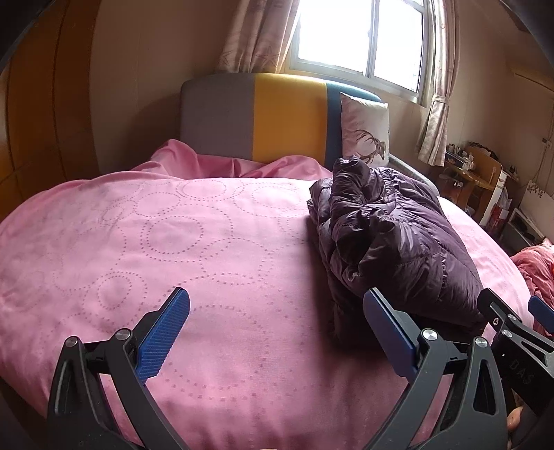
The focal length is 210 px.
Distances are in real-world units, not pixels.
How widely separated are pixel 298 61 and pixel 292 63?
0.179 ft

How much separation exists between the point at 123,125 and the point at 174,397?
5.119 ft

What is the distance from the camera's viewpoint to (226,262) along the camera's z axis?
275 millimetres

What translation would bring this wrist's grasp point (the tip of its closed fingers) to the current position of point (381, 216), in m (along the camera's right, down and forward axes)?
(0.079, -0.045, 0.019)

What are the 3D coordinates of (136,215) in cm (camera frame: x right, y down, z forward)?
(-26.8, -2.9, 34.5)

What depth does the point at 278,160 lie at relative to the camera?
97.2cm

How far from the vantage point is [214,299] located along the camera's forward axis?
0.737ft

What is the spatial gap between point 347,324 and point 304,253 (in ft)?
0.472

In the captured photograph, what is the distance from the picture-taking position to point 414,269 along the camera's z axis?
132mm

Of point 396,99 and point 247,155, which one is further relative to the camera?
point 396,99

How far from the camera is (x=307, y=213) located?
405 millimetres

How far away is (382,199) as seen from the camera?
23.5cm

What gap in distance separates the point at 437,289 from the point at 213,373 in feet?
0.667

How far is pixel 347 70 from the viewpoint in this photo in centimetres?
114.5

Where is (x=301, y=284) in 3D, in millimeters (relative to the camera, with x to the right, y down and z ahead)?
(30, 67, 258)

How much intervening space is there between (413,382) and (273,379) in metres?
0.152

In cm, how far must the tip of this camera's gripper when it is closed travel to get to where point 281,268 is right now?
15.1

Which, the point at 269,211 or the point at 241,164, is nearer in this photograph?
the point at 269,211

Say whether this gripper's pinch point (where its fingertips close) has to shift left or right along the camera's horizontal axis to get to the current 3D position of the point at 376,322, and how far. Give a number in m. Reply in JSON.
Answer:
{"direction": "right", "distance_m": 0.050}

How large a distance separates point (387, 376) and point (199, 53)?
1.524 metres

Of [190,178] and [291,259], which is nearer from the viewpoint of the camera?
[291,259]

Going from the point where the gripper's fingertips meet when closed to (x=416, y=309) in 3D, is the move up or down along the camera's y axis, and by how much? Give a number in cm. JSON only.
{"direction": "down", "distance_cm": 2.8}

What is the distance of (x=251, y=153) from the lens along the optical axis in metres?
1.024

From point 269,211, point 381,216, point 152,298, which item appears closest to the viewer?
point 381,216

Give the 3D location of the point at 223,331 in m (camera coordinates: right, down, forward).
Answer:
(-0.054, 0.102, 0.194)

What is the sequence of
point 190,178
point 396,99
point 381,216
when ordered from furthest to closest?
1. point 396,99
2. point 190,178
3. point 381,216

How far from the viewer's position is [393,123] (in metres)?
1.324
